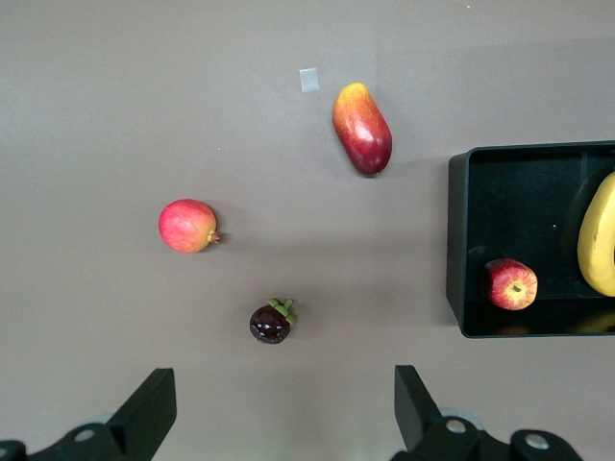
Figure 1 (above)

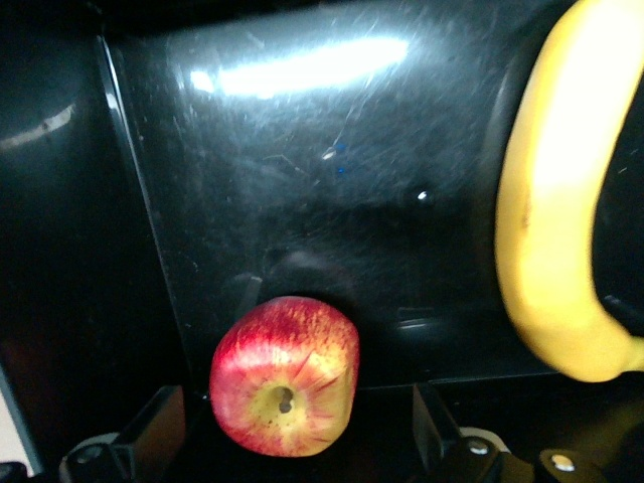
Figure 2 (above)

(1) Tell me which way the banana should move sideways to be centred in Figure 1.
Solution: Left
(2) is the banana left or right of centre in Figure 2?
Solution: Right
